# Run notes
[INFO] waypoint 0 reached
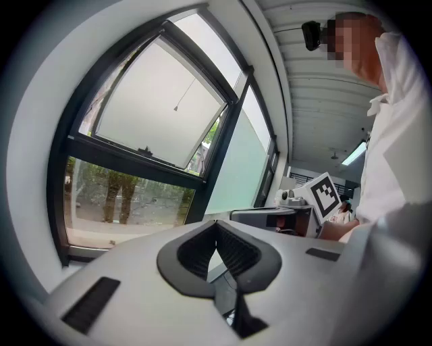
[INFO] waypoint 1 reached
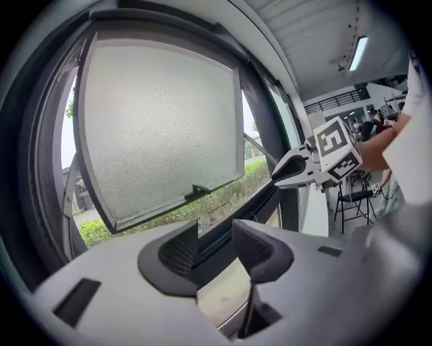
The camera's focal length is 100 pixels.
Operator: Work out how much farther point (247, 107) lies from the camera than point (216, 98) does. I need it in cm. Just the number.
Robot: 8.3
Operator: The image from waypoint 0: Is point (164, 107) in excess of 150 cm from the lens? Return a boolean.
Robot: False
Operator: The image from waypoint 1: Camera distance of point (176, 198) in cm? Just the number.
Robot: 45.8
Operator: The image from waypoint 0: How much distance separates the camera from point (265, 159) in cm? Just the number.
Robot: 218.7
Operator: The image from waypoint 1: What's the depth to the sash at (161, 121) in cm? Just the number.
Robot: 35.6
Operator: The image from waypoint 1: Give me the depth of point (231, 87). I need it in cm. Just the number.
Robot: 55.4
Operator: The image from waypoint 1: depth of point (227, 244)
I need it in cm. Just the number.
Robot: 18.6
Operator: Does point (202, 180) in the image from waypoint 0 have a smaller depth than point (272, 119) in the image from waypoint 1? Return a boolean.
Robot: False
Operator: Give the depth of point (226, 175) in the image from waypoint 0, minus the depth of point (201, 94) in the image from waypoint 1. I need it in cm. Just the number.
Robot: 71.0
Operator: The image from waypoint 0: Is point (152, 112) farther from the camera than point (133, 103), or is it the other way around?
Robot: point (152, 112)
